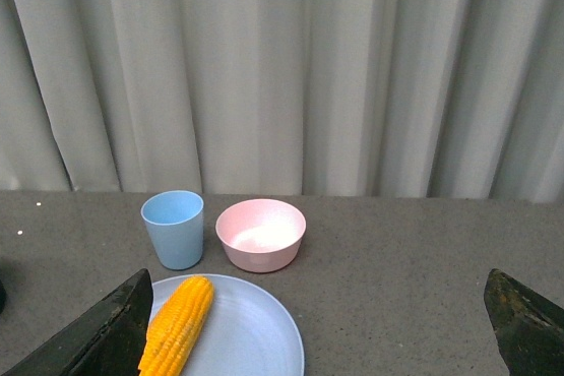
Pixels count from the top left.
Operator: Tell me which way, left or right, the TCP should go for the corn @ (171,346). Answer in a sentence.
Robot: Relative to my fingers, the corn @ (171,346) is on my left.
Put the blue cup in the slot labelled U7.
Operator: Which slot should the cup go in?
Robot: The cup should go in slot U7.
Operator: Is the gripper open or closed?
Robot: Wide open
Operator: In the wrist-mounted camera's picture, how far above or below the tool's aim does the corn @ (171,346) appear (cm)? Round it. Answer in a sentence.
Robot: The tool-frame vertical offset from the gripper line to the corn @ (171,346) comes out to 24 centimeters down.
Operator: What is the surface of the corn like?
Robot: It is bumpy, with rows of kernels.
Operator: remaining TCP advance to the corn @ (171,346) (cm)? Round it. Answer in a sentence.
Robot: For the fingertips to be even with the corn @ (171,346), the arm must advance 17 centimeters.
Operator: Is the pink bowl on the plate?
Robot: No, the pink bowl is on the table behind the plate.
